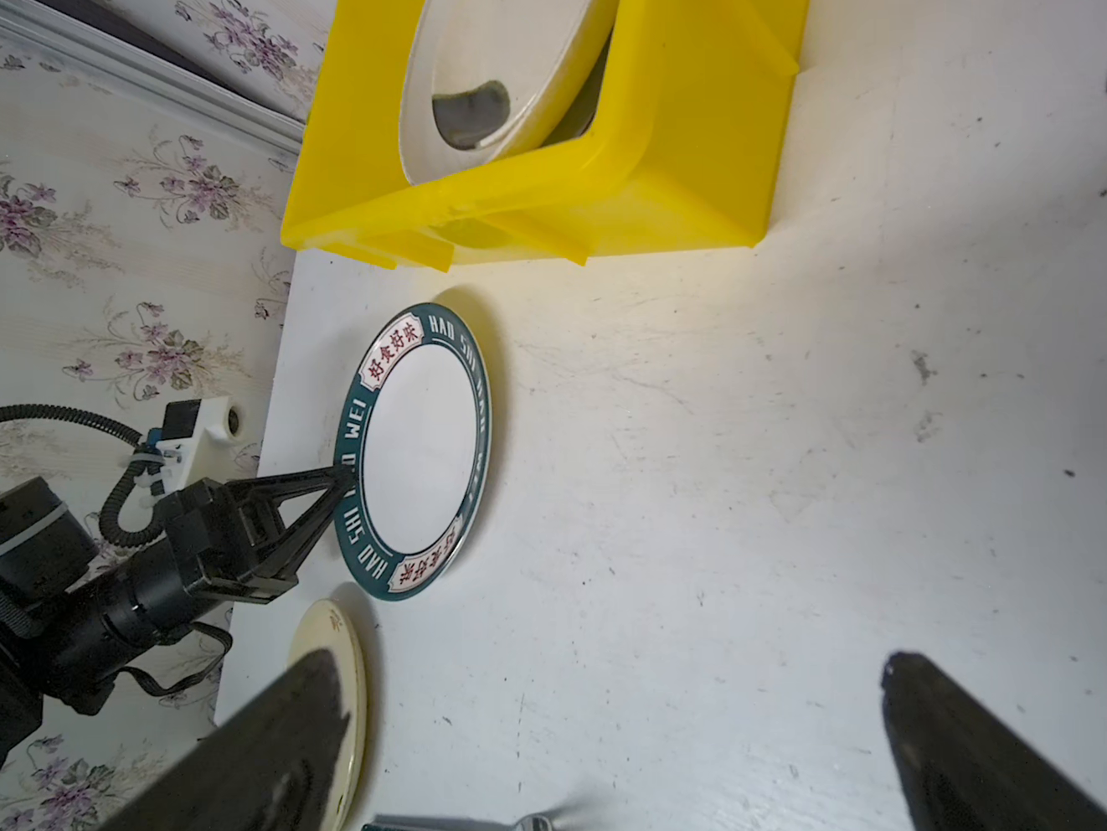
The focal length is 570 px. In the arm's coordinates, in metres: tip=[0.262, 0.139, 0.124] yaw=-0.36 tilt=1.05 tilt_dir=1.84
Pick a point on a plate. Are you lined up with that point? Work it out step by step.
Plate: pixel (414, 417)
Spot straight below the gripper: (874, 622)
Error right in the image ≈ -0.308 m
Error up in the image ≈ 0.108 m
Image right, in the arm's axes = (cos(yaw), sin(yaw)) = (cos(-0.36), sin(-0.36)) = (0.936, -0.352)
Image up, in the arm's axes = (-sin(yaw), cos(yaw)) = (0.352, 0.936)
Move = error right × image right + error up × image up = -0.308 × (0.936, -0.352) + 0.108 × (0.352, 0.936) = (-0.250, 0.210) m
Goal = tip + move = (0.262, 0.139) + (-0.250, 0.210) = (0.012, 0.349) m
Length of the move = √((-0.250)² + 0.210²) = 0.326 m
Lined up (within 0.02 m)? 0.326 ≥ 0.02, so no
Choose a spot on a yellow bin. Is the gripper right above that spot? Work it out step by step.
Yellow bin: pixel (666, 177)
Spot straight below the gripper: (874, 622)
Error right in the image ≈ -0.019 m
Error up in the image ≈ 0.124 m
Image right, in the arm's axes = (cos(yaw), sin(yaw)) = (cos(-0.36), sin(-0.36)) = (0.936, -0.352)
Image up, in the arm's axes = (-sin(yaw), cos(yaw)) = (0.352, 0.936)
Move = error right × image right + error up × image up = -0.019 × (0.936, -0.352) + 0.124 × (0.352, 0.936) = (0.026, 0.123) m
Goal = tip + move = (0.262, 0.139) + (0.026, 0.123) = (0.288, 0.262) m
Length of the move = √(0.026² + 0.123²) = 0.126 m
Lined up (within 0.02 m)? 0.126 ≥ 0.02, so no
